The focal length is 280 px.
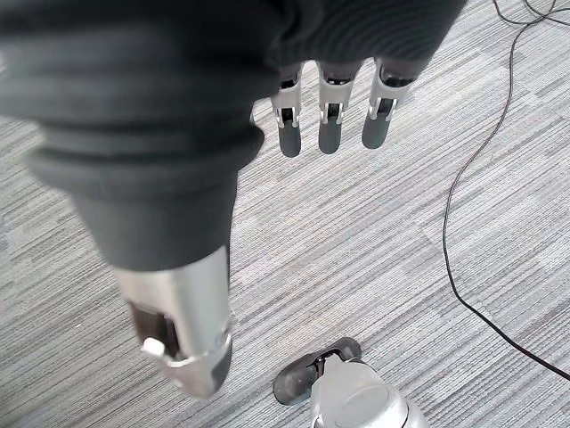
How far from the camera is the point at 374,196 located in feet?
2.003

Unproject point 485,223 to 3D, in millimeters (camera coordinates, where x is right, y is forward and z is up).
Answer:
(434, 572, 9)

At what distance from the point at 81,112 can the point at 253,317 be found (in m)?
0.545

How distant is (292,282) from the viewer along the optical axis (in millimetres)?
572

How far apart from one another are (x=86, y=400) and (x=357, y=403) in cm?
53.5

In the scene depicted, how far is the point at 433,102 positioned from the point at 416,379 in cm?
60.8

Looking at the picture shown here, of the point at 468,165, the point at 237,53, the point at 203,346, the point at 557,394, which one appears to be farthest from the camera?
the point at 468,165

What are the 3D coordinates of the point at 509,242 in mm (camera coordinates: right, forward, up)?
(472, 558, -30)

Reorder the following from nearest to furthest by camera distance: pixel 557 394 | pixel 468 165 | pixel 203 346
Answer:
1. pixel 203 346
2. pixel 557 394
3. pixel 468 165

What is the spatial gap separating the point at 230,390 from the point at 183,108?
0.575 meters

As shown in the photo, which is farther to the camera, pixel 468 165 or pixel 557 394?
pixel 468 165

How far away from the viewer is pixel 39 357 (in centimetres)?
57.4

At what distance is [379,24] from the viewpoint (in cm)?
6.7

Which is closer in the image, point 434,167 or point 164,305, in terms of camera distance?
point 164,305

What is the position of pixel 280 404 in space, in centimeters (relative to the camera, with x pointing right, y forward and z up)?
(1.7, 51.0, -31.9)

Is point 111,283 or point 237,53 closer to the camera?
point 237,53

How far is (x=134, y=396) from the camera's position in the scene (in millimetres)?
534

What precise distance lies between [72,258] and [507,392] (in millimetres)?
894

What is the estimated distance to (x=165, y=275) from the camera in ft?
0.226

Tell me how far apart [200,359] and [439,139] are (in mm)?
727

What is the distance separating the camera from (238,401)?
0.518 metres

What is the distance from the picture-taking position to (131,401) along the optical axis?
532 mm

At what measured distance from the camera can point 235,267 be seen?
593mm
